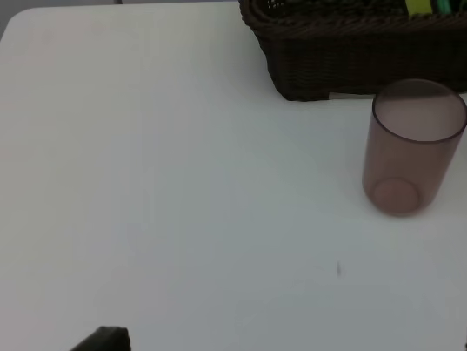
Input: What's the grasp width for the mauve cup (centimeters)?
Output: Around 6.6 cm.
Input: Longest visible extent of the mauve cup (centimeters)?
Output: Around 11.0 cm.
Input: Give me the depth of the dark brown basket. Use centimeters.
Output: Around 47.4 cm.
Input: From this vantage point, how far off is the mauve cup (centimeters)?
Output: Around 41.2 cm.
